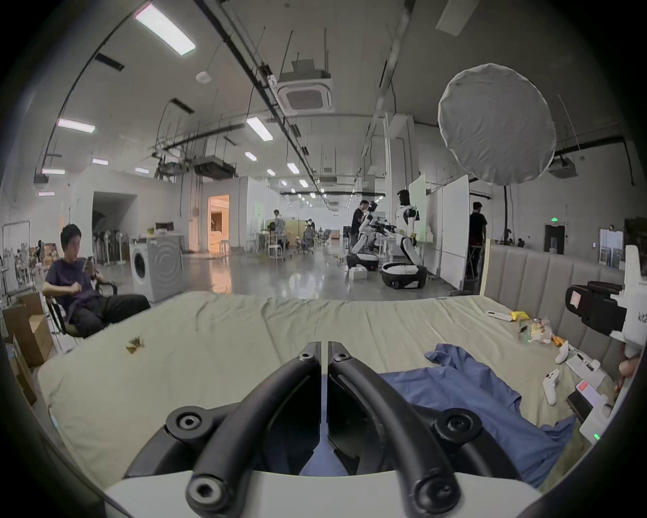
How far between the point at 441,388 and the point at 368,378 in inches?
19.14

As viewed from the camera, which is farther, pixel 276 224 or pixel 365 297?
pixel 276 224

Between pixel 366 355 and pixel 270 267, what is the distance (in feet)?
13.917

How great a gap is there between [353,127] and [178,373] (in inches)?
295.22

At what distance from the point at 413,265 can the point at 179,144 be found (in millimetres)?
7228

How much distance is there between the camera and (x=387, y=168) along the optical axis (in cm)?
575.7

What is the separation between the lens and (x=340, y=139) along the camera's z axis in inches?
251.23

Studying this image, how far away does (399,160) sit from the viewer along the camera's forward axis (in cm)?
549.7

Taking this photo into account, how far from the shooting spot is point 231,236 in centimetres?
673.4

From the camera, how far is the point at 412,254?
2.869m

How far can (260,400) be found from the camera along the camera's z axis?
0.056 metres

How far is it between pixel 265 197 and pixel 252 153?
6.310 feet

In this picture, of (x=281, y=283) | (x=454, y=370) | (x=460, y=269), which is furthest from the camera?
(x=281, y=283)

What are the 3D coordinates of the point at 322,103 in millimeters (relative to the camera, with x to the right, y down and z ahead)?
(-21, -2859, 2764)

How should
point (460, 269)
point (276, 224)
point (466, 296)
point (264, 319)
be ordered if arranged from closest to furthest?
1. point (264, 319)
2. point (466, 296)
3. point (460, 269)
4. point (276, 224)

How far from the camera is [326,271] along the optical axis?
4.153 metres

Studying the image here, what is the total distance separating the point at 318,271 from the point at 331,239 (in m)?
3.311

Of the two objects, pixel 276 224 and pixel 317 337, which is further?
pixel 276 224

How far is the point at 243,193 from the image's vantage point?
6604 millimetres

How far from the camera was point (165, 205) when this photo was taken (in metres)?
5.496

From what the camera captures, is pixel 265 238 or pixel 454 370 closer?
pixel 454 370

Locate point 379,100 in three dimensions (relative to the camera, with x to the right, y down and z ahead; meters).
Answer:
(1.361, -3.919, 3.524)

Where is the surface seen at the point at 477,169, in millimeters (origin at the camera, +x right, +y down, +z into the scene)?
(1057, -620, 946)
